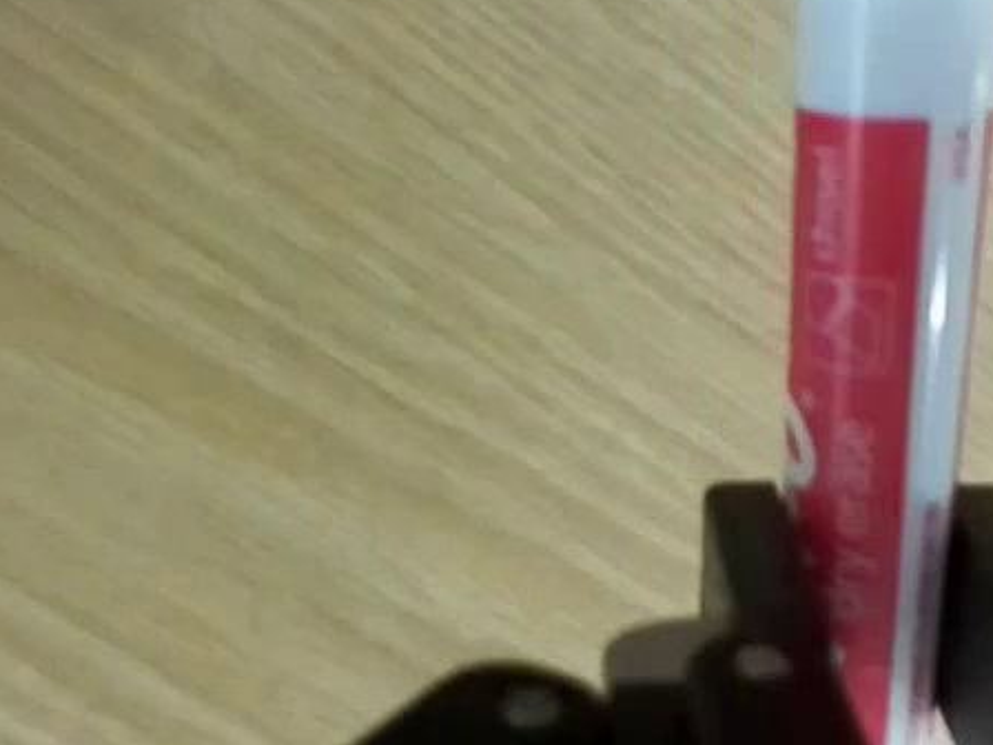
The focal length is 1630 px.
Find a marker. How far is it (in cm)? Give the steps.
Location: (892, 209)
Edge pixels: (789, 318), (968, 334)
Span in pixels = √((968 - 789)² + (334 - 318)²) = 180 px
Real span ≈ 1.6 cm
Depth = focal length · real span / span in pixels = 1630 · 1.6 / 180 = 14.5 cm
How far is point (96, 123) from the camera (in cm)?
23.5
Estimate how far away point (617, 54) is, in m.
0.249
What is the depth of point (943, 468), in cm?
15.3
